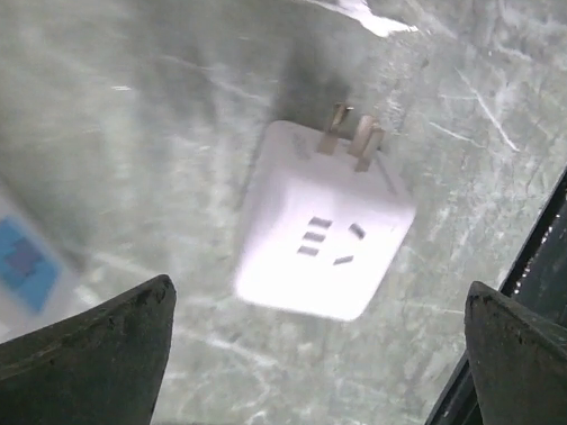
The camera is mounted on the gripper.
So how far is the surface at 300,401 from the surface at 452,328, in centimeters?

10.8

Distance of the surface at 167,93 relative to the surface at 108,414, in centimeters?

13.3

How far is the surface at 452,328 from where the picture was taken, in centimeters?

28.4

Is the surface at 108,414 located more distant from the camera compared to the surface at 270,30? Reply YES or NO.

NO

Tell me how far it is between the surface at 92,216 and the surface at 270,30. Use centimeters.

11.6

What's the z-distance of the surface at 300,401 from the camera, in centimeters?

30.9

